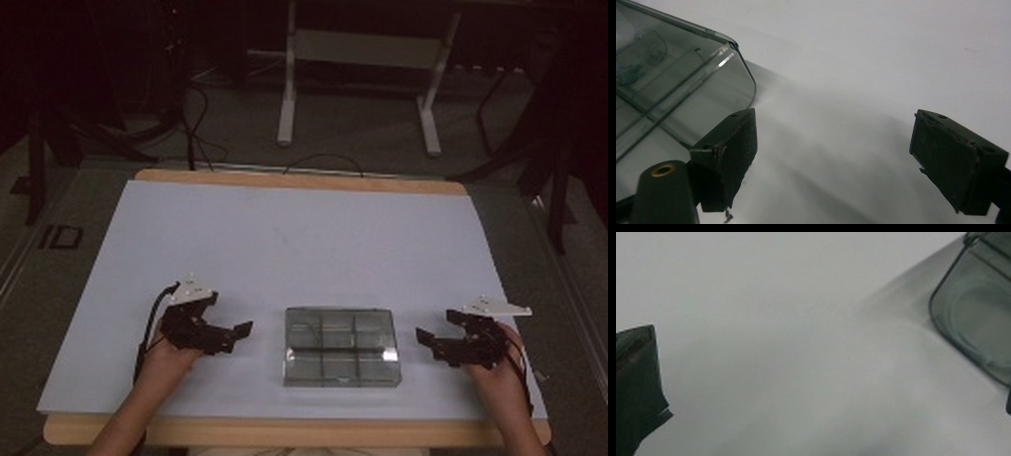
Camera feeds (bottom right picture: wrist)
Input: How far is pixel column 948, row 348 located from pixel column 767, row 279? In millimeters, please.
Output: It's about 92 mm.
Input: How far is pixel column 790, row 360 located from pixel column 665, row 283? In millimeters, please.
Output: It's about 66 mm.
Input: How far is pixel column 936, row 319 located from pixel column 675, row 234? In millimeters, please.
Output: It's about 134 mm.
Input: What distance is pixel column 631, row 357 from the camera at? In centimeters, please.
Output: Around 7.6 cm.
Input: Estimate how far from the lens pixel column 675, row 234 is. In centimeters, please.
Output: I'd say 17.8 cm.
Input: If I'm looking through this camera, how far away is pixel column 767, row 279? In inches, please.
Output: 6.9 in.
